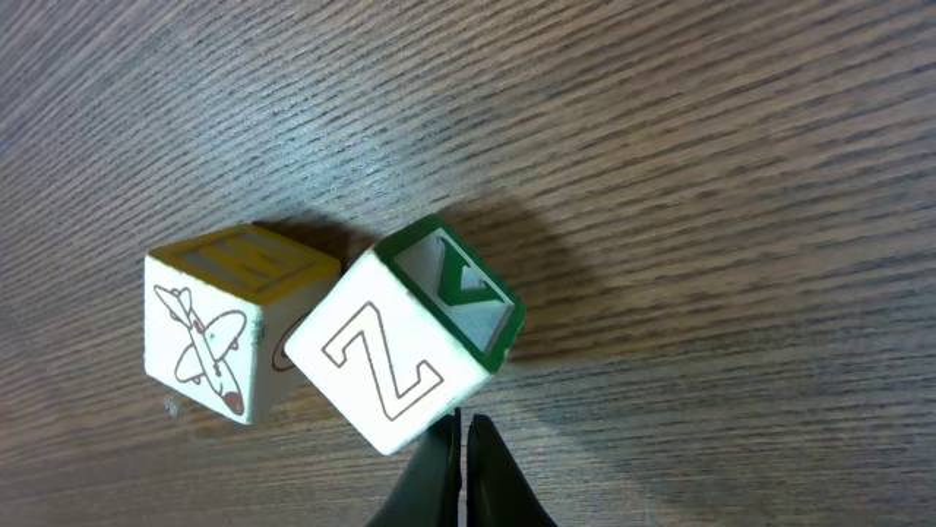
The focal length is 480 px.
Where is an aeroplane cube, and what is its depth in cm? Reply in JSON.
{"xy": [239, 280], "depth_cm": 9.6}
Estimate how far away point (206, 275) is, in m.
0.094
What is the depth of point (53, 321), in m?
0.163
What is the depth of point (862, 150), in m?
0.076
